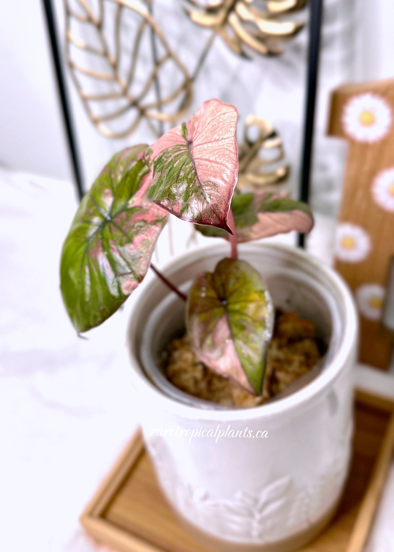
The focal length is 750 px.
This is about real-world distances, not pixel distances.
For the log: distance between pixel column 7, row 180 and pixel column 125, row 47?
The distance is about 17.3 cm.
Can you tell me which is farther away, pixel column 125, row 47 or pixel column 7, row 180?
Pixel column 7, row 180, by depth.
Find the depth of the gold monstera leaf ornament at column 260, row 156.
That's 58.6 cm.
